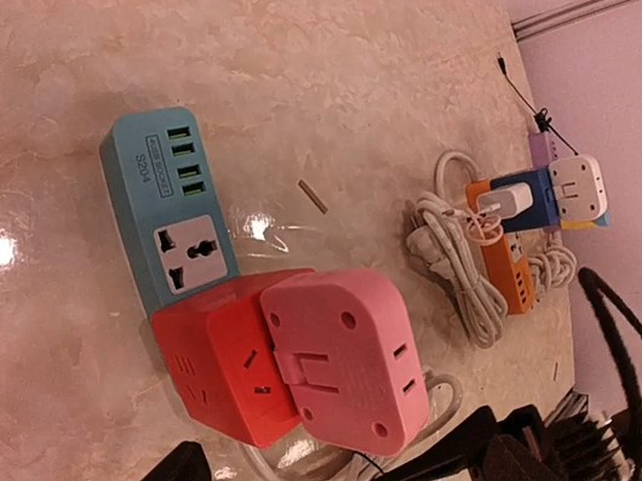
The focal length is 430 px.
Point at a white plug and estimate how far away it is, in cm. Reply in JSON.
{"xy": [510, 200], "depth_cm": 37.8}
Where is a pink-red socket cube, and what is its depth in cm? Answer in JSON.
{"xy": [345, 353], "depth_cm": 13.2}
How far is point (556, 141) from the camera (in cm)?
67.8
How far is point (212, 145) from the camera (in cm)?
25.6
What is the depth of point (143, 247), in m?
0.191
